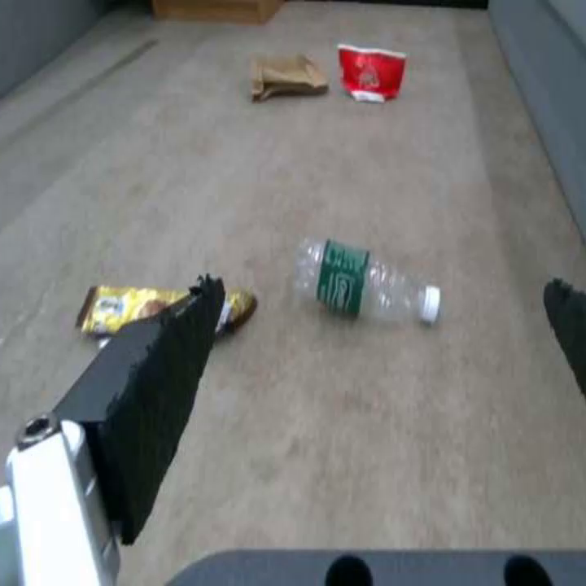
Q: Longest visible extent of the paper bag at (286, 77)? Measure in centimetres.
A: 16.9 cm
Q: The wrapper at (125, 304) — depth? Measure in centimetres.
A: 48.9 cm
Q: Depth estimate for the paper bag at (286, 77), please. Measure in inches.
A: 36.9 in
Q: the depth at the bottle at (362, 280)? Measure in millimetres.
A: 462 mm
